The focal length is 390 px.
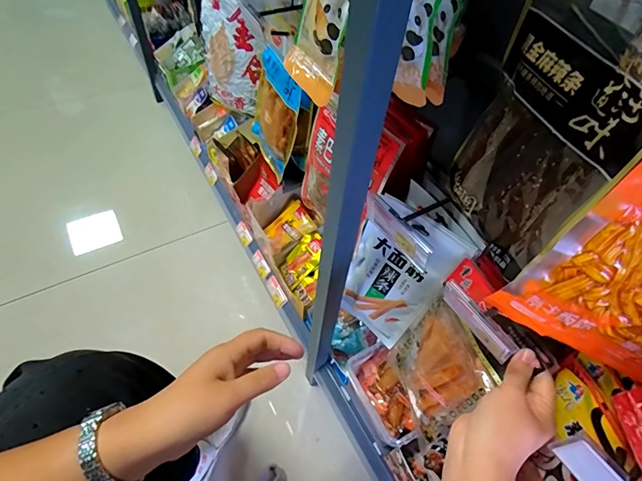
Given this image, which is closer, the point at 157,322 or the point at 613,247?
the point at 613,247

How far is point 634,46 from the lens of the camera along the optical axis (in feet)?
0.759

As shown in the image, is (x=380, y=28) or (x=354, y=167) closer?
(x=380, y=28)

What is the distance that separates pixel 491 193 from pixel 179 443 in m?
0.333

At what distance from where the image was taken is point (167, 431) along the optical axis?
29.0 cm

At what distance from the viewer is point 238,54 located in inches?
29.47

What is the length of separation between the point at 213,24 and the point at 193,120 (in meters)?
0.453

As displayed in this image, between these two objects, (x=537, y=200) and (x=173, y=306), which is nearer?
(x=537, y=200)

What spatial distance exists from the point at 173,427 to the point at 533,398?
0.317 m

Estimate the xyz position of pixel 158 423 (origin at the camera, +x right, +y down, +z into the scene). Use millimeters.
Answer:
(-122, 137, 290)

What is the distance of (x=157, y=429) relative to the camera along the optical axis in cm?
28.8

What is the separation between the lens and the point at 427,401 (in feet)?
1.612

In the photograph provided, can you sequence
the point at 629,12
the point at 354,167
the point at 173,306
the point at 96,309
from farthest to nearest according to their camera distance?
the point at 173,306 → the point at 96,309 → the point at 354,167 → the point at 629,12

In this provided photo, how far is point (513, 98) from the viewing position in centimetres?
31.6

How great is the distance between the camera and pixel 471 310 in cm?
35.7

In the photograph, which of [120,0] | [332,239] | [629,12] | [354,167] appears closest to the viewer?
[629,12]

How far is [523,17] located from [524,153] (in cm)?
10.8

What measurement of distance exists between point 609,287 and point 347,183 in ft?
0.726

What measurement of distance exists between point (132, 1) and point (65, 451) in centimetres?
141.6

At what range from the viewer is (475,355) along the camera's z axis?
1.387 feet

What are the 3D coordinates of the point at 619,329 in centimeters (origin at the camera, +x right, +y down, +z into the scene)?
(23.3, 7.0, 30.2)

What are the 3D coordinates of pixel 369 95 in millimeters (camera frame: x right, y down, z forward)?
(37, -111, 295)

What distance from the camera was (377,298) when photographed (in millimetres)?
556
